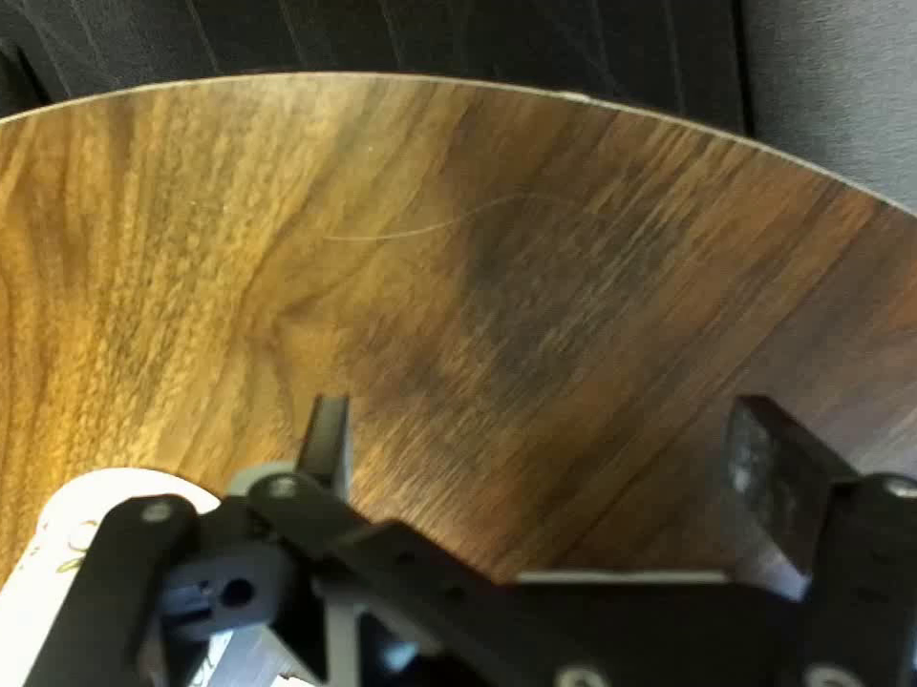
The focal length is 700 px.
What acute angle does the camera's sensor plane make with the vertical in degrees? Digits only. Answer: 64
